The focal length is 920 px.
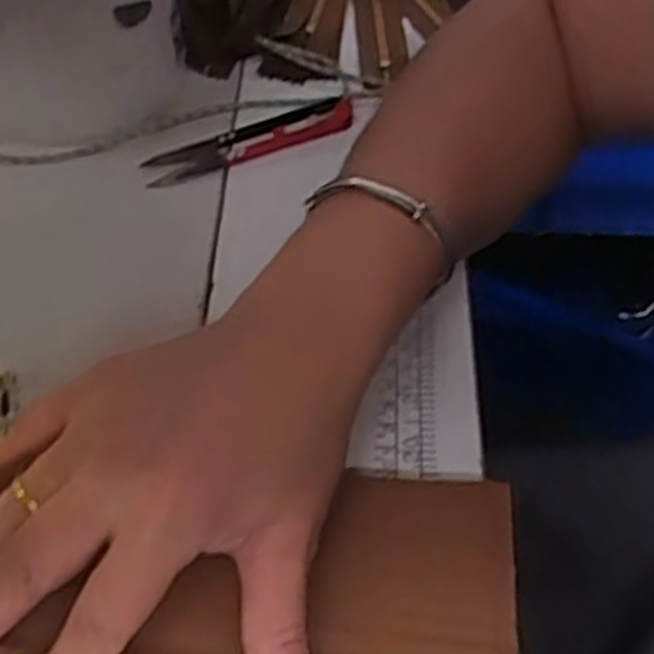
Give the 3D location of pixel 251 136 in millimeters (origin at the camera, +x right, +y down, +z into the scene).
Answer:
(-37, -94, 450)

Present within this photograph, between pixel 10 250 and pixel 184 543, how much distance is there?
0.20 metres

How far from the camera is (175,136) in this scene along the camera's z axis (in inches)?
17.76

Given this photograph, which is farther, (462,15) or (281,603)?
(462,15)

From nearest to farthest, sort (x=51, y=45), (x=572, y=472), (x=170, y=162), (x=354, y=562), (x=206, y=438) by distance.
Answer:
(x=206, y=438)
(x=354, y=562)
(x=51, y=45)
(x=170, y=162)
(x=572, y=472)

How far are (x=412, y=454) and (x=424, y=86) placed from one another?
0.15m

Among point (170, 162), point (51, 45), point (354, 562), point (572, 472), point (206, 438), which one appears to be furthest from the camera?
point (572, 472)

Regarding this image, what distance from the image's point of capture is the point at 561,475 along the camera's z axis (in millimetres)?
552

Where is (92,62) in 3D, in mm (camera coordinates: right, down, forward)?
(-108, -122, 417)

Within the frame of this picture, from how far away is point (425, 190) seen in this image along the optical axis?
343mm

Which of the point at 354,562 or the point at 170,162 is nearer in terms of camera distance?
the point at 354,562

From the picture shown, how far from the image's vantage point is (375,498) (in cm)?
33.4

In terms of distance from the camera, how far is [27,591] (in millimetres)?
286

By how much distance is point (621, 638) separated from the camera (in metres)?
0.45

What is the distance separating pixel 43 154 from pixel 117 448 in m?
0.22

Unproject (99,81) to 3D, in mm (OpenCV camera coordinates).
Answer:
(-108, -117, 433)

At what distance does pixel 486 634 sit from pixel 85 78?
29.7 cm

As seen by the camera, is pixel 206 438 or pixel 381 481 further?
pixel 381 481

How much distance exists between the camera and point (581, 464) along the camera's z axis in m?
0.56

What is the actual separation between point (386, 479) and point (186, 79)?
250mm

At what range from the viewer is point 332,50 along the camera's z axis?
0.49m

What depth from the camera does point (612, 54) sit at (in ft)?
1.21

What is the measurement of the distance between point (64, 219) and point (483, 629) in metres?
0.26
